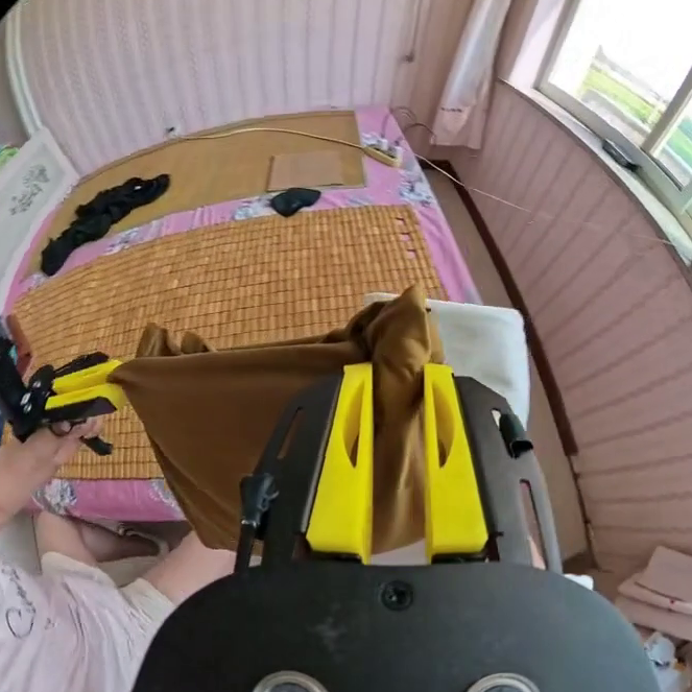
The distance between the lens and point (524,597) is 34 mm.
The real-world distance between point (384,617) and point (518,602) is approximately 25 mm.
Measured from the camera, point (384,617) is 37 mm away.
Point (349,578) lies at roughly 44 mm from the camera.
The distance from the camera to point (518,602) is 33 mm.
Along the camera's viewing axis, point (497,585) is 37 mm out.
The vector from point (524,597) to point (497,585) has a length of 6 mm.
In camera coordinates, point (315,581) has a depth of 45 mm.
